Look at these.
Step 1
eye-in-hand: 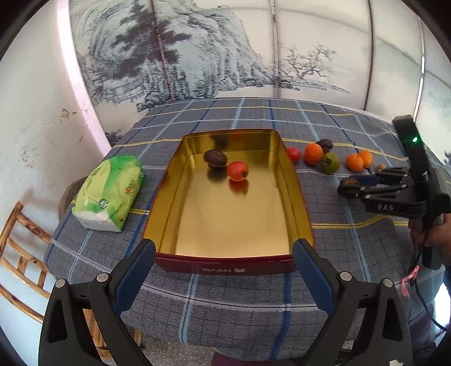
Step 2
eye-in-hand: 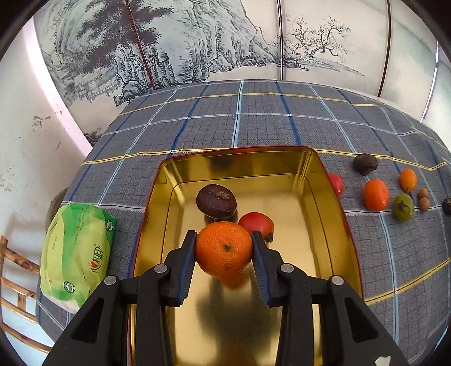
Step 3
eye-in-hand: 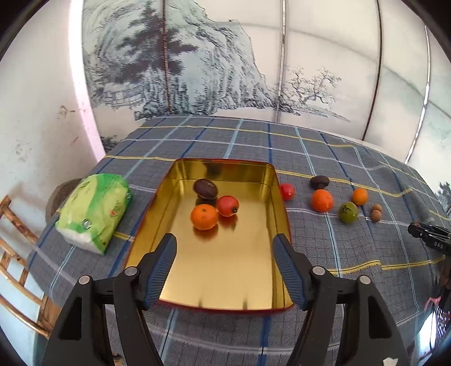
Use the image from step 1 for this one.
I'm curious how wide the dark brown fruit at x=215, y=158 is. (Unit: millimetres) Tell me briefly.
About 38 millimeters across.
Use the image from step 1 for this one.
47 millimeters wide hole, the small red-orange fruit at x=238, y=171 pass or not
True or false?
true
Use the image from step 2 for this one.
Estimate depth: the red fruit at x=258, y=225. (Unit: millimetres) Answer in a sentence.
The depth is 148 millimeters.
